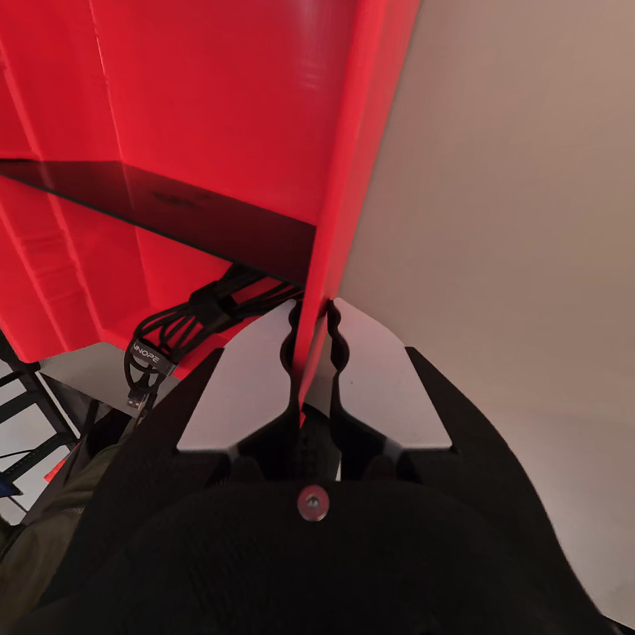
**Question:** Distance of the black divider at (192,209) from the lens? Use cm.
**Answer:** It's about 14.6 centimetres away.

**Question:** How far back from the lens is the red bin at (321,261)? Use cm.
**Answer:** That's 8.8 centimetres.

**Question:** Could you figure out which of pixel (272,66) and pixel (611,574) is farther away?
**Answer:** Pixel (611,574).

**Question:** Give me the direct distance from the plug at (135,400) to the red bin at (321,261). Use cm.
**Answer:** 23.0 centimetres

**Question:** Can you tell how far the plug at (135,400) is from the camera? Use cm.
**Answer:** The camera is 22.9 centimetres from the plug at (135,400).

